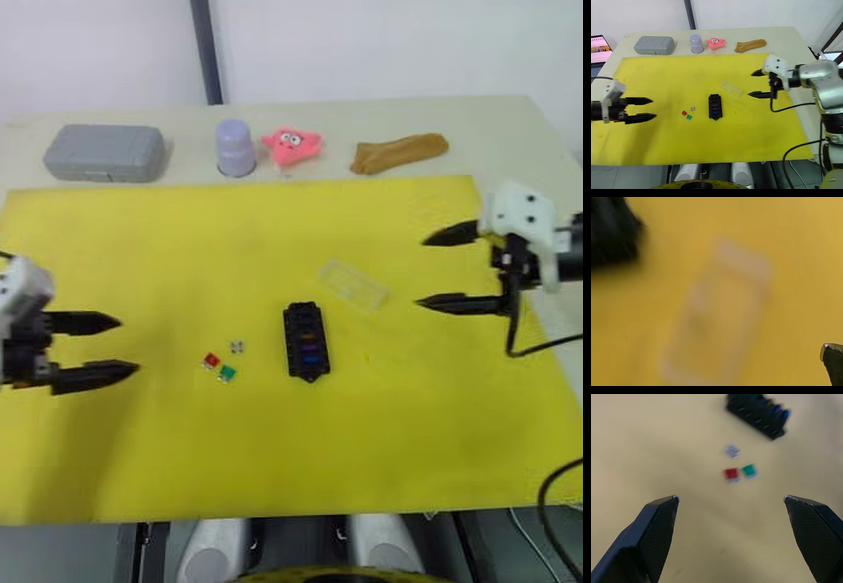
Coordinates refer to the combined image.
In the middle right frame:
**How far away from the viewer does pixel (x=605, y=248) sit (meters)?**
I'd estimate 0.203 m.

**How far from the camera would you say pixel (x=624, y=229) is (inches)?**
About 8.0 in from the camera.

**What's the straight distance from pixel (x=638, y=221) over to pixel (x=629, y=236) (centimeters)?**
Roughly 1.1 cm.

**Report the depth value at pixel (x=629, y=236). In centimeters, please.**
20.5 cm or so.

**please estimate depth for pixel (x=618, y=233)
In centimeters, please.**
About 20.1 cm.

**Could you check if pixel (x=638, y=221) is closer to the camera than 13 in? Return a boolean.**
True

